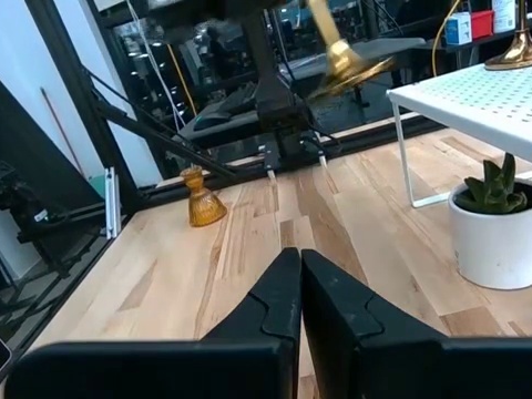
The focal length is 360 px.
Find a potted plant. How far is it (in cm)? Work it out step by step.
Location: (499, 205)
Edge pixels: (499, 167), (499, 288)
Span in pixels = 288 - 167 = 121 px
Real span ≈ 10.5 cm
Distance from the camera = focal length · real span / span in pixels = 360 · 10.5 / 121 = 31.2 cm
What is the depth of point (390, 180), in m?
0.58
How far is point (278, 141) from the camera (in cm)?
74.3
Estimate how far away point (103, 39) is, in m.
3.33
